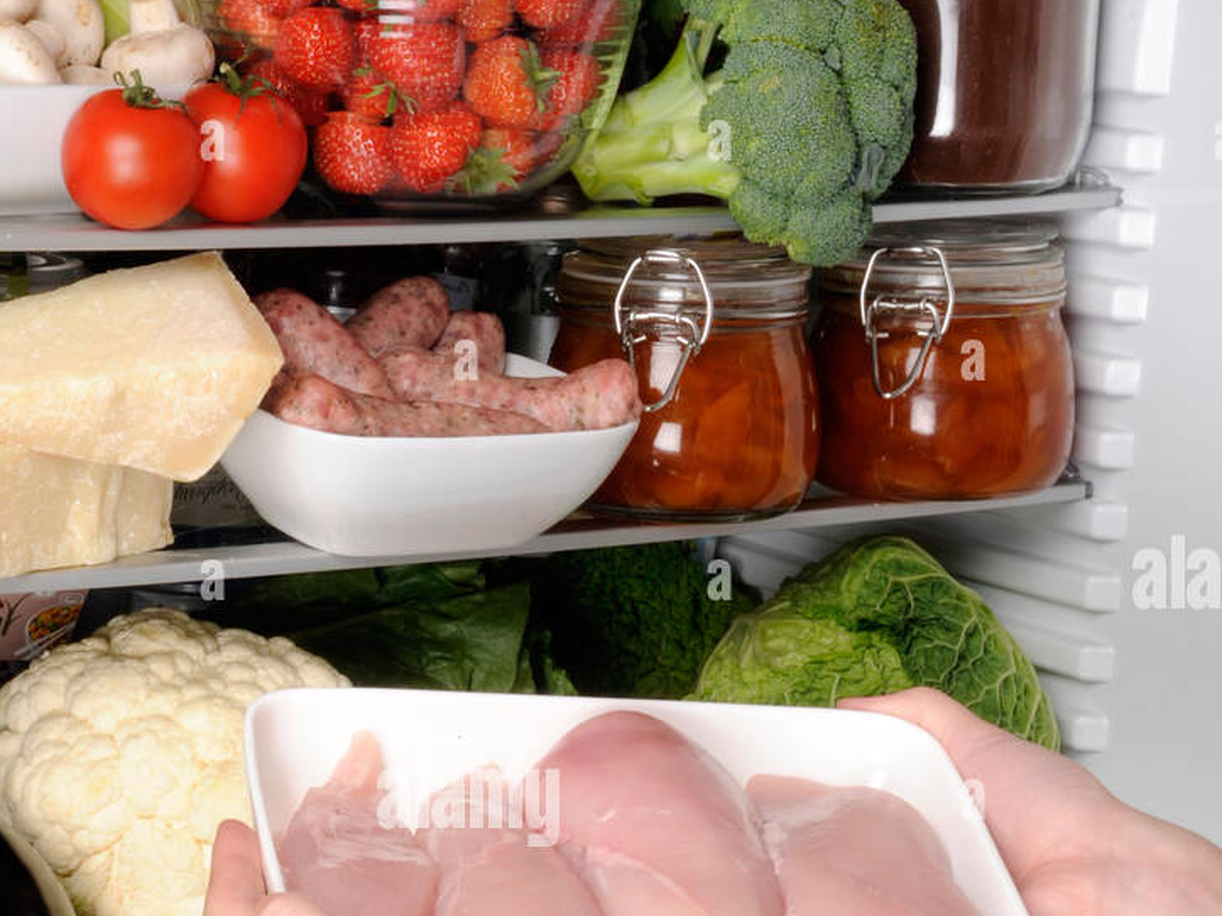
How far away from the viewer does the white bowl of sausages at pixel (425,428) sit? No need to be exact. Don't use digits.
one hundred thirty-eight centimetres
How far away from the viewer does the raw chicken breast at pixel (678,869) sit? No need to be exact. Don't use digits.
one hundred fifteen centimetres
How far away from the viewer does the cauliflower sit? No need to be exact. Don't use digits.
one hundred forty-three centimetres
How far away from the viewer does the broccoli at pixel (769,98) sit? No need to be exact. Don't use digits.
one hundred thirty-nine centimetres
